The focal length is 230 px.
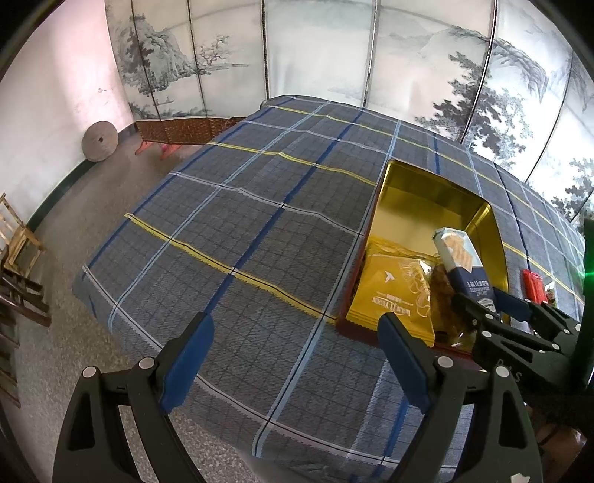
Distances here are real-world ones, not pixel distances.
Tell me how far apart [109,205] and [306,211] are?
1740mm

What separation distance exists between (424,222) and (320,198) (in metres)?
0.15

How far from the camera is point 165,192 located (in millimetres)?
311

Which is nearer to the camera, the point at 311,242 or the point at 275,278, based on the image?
the point at 275,278

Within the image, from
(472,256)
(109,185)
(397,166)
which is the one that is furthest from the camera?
(109,185)

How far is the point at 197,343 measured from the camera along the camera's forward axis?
87mm

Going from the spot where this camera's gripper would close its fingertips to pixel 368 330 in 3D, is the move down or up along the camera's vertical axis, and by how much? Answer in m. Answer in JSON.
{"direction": "down", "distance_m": 0.026}

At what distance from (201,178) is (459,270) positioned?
1.196ft

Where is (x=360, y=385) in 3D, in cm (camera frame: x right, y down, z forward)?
(5.5, 11.5, 16.7)

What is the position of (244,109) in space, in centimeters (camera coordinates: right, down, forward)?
(-30.0, -83.0, 111.9)

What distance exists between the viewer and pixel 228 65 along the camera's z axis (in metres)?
0.90

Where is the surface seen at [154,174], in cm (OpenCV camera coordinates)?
(-108.4, -60.0, 143.7)

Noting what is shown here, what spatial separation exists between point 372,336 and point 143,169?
200.8 cm

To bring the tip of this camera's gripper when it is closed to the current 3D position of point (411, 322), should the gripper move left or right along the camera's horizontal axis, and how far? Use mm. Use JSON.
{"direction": "right", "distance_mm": 86}

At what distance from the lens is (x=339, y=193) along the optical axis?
0.30m

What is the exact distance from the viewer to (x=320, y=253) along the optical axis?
9.66 inches

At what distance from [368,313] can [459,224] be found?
25.1 cm

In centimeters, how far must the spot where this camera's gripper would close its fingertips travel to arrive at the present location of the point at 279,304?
8.3

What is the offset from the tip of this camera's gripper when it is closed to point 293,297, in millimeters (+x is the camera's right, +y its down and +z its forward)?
(-3, 8, 85)

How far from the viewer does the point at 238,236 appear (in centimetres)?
26.1

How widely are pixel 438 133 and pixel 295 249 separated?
102.2 centimetres

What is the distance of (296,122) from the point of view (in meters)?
0.45

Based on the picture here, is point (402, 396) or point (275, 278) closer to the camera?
point (402, 396)

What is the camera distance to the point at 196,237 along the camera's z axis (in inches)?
10.10

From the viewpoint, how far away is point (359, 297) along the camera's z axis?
0.16 metres

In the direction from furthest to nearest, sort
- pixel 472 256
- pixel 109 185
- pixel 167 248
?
pixel 109 185 → pixel 167 248 → pixel 472 256

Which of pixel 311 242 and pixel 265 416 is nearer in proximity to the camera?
pixel 265 416
